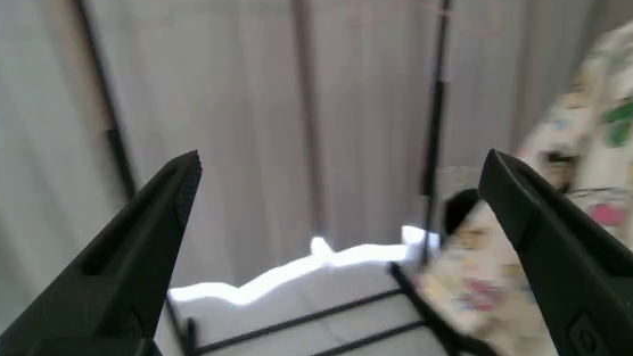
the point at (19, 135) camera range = 98 cm.
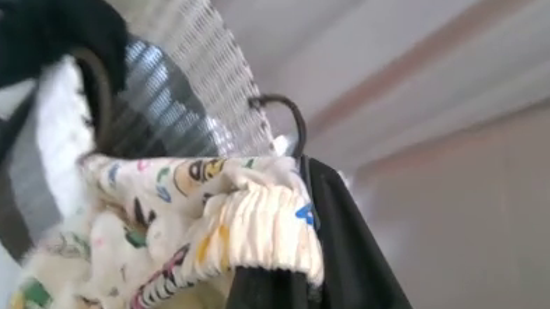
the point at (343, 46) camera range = 104 cm.
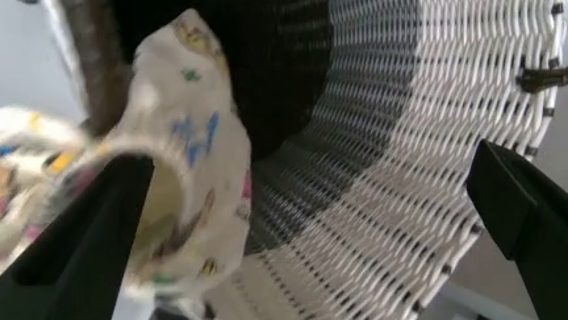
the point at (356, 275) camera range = 34 cm.
